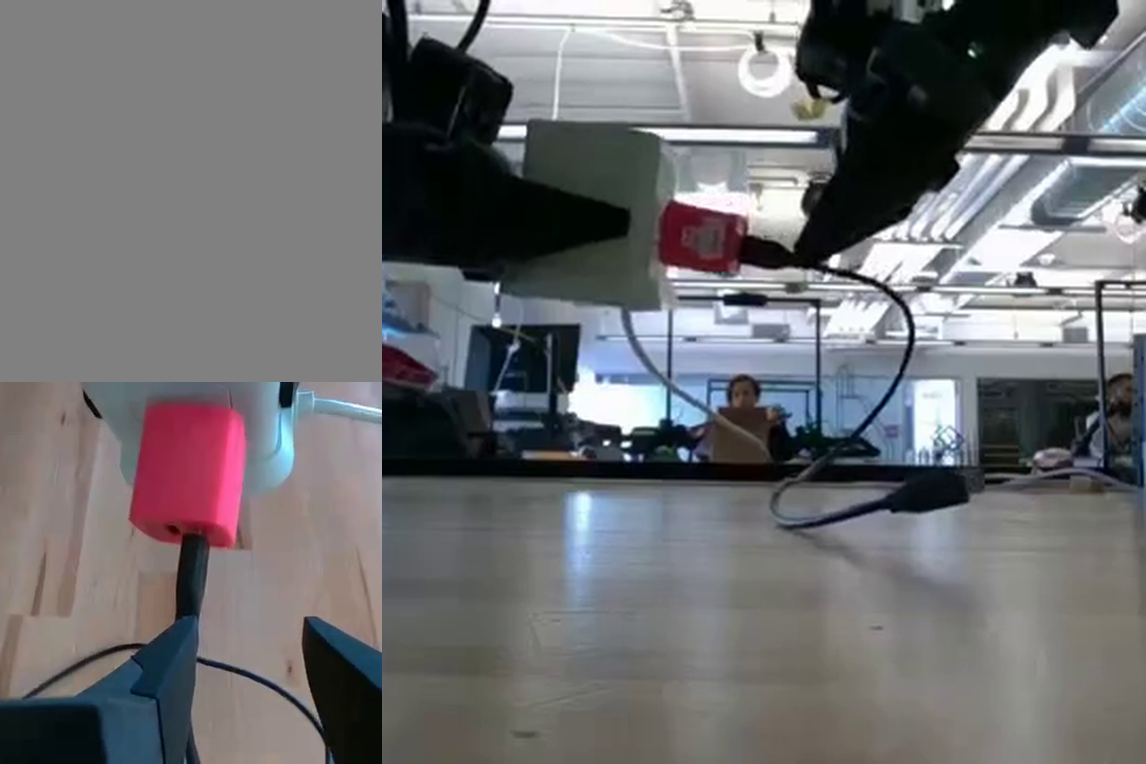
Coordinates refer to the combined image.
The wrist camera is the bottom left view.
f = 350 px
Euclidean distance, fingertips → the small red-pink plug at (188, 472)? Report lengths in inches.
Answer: approx. 2.1 in
